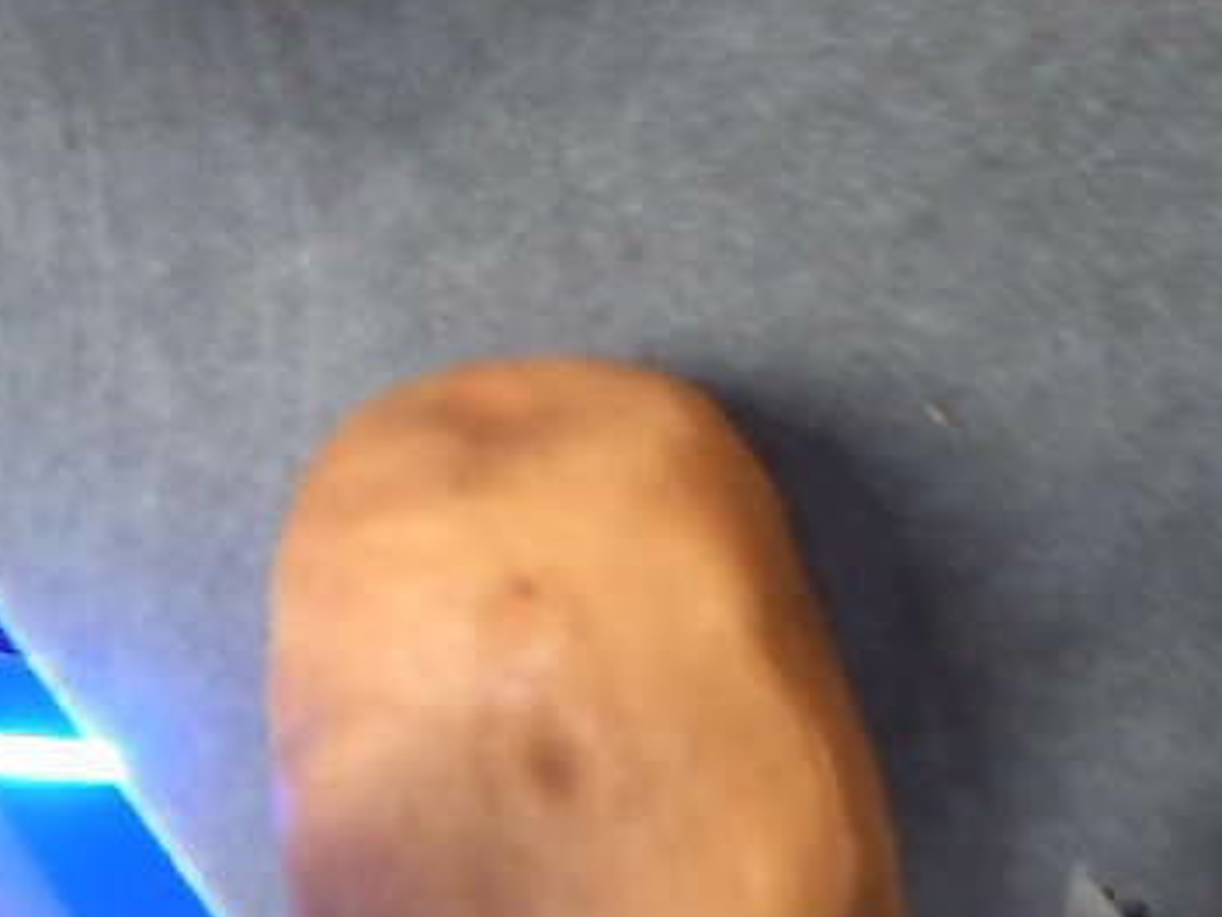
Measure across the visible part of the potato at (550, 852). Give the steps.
Physical size ~ 5.7 cm
Edge pixels: (297, 916), (876, 771)
Apparent size = sqrt((876 - 297)**2 + (916 - 771)**2) = 597 px
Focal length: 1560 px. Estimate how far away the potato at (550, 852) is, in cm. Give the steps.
Distance = focal length * physical size / apparent size = 1560 * 5.7 / 597 = 14.9 cm
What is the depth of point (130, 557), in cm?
19.8
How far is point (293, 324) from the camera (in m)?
0.195
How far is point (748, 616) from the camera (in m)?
0.142
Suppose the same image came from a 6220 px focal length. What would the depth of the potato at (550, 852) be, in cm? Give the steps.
Distance = focal length * physical size / apparent size = 6220 * 5.7 / 597 = 59.4 cm
